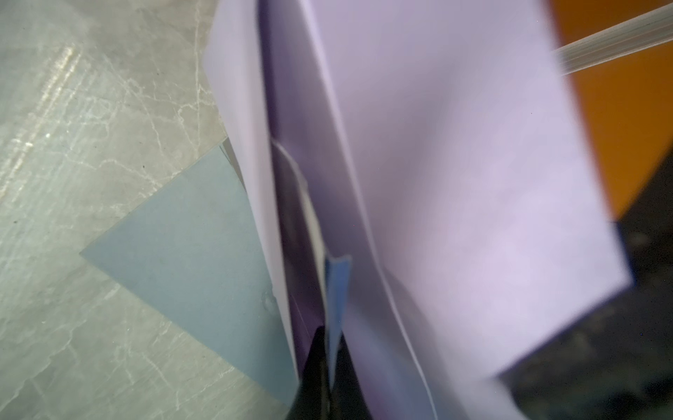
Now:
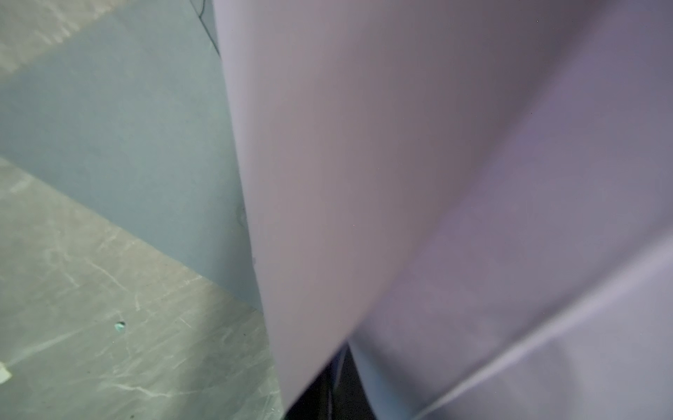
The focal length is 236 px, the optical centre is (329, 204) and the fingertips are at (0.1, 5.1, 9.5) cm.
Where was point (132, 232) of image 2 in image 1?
[180, 324]
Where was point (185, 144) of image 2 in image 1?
[222, 246]
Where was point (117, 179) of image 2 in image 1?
[173, 280]
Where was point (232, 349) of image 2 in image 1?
out of view
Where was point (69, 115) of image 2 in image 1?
[149, 238]
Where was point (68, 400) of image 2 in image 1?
out of view
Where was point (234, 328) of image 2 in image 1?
out of view
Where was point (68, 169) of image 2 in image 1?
[143, 277]
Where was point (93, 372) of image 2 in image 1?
out of view
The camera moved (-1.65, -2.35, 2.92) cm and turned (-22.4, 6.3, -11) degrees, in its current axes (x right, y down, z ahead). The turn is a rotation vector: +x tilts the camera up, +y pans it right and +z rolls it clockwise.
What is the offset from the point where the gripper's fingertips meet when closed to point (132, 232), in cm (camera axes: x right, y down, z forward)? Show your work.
Same point in image 1: (180, 324)
Lens distortion: small, but non-square pixels can throw off triangulation
Depth ≈ 12.9 cm
Right of the camera = (x - centre x) × depth / focal length = (132 - 329) × 12.9 / 236 = -10.8 cm
Down from the camera = (y - centre y) × depth / focal length = (232 - 204) × 12.9 / 236 = 1.5 cm
Offset = (right, down, depth) - fingertips = (-10.8, 1.5, 12.9) - (0.1, 5.1, 9.5) = (-10.9, -3.6, 3.4) cm
Between the fingers? no
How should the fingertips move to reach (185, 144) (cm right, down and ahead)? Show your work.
Same point in image 1: (222, 246)
Lens distortion: small, but non-square pixels can throw off triangulation
Depth ≈ 12.6 cm
Right of the camera ≈ -7.7 cm
Down from the camera ≈ -3.0 cm
Offset = (right, down, depth) - fingertips = (-7.7, -3.0, 12.6) - (0.1, 5.1, 9.5) = (-7.8, -8.1, 3.1) cm
Between the fingers? no
